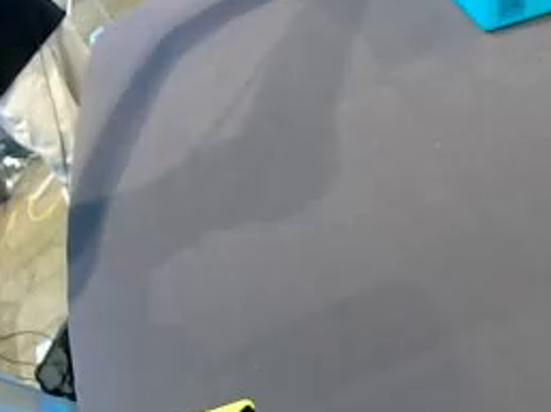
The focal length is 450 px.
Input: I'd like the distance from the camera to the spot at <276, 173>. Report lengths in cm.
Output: 51.0
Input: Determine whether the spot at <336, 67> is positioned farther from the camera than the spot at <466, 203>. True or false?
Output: True.
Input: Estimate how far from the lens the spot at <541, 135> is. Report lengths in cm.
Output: 40.0
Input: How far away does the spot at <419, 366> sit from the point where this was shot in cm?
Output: 34.3
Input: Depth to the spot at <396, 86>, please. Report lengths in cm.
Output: 50.9
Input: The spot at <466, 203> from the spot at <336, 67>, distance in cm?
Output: 26.6
